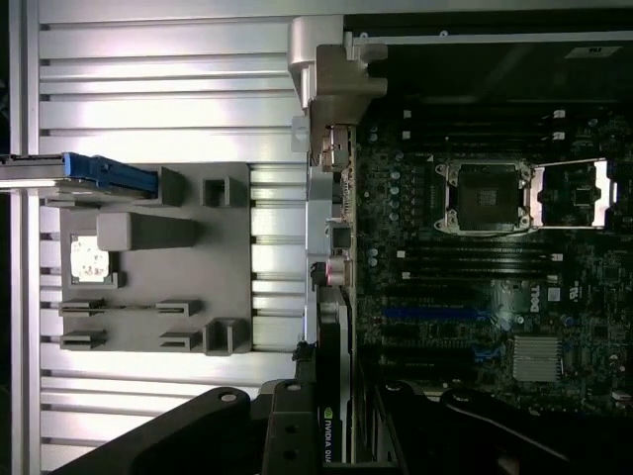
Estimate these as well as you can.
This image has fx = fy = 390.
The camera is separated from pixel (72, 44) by 441 mm.
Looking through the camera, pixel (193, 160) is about 430 mm away.
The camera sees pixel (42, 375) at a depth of 455 mm.
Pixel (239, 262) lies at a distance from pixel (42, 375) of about 278 mm.
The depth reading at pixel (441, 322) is 393 mm.
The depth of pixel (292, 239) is 422 mm.
